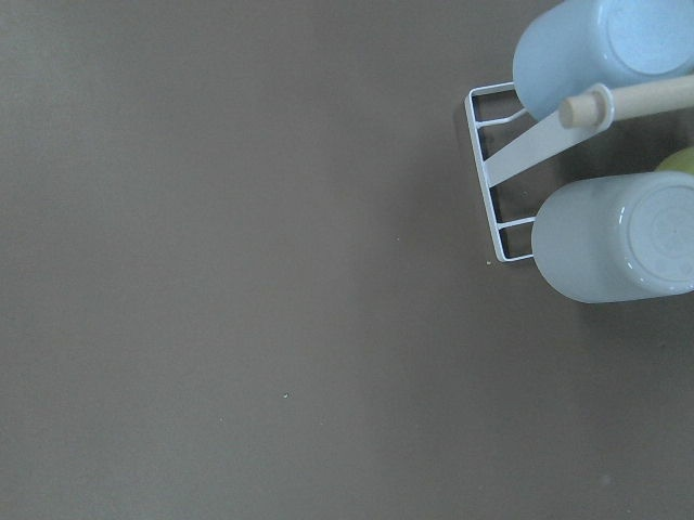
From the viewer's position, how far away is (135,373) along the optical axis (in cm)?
37.6

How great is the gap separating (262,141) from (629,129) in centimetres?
28.2

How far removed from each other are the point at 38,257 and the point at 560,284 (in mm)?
363

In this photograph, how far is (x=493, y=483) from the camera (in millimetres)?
380

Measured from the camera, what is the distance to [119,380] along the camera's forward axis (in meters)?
0.375

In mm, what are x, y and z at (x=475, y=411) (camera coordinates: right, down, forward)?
(97, 112, 381)

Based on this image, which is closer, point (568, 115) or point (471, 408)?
point (568, 115)

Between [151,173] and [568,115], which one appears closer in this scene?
[568,115]

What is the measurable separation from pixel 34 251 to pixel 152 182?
0.102m

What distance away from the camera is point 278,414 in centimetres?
37.8

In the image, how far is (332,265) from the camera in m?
0.381

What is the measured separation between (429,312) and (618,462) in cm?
18.4

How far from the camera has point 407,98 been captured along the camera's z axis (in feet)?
1.262

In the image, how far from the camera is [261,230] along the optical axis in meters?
0.380

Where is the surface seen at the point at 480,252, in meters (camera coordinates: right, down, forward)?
(0.101, -0.008, 0.384)

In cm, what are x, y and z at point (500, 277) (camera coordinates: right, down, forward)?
(11.6, 1.1, 38.4)

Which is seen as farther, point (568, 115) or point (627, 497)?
point (627, 497)

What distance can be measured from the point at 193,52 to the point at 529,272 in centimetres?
30.5

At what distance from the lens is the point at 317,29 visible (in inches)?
15.11

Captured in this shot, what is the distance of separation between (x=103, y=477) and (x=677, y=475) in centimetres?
43.4

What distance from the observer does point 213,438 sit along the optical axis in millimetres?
376
